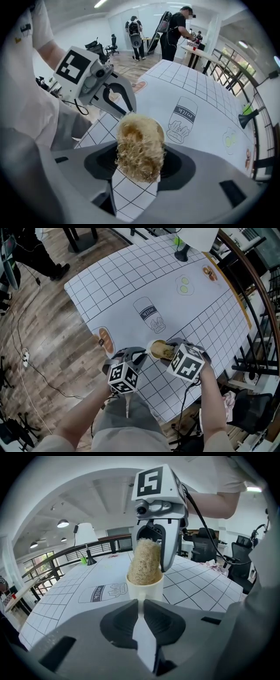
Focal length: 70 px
<question>which is deeper the spot at (135, 546) or the cup @ (145, 589)</question>
<answer>the spot at (135, 546)</answer>
<question>What's the distance from my viewpoint to the spot at (189, 601)?</question>
<answer>15.1 cm</answer>
<question>depth check: the spot at (171, 510) beyond the spot at (113, 512)? True or false?</question>
<answer>false</answer>
<question>So how far away from us is the spot at (106, 523) in this picture?</question>
<answer>441.2 cm</answer>
